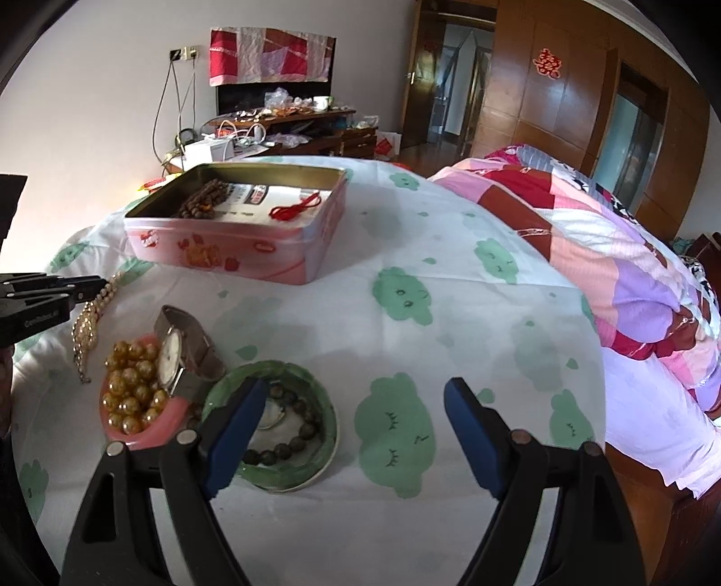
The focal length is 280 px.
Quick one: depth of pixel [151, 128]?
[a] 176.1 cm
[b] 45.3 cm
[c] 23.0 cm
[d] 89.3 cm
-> d
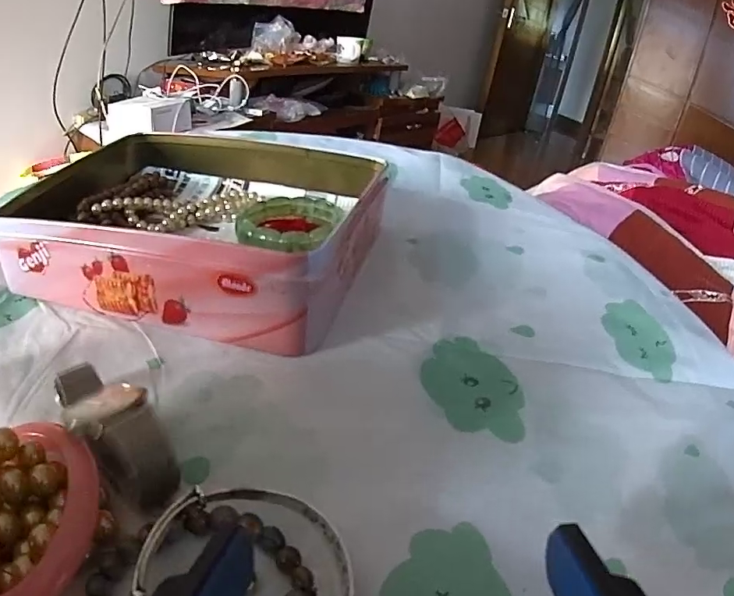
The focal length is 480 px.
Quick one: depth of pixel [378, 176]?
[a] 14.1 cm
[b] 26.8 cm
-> b
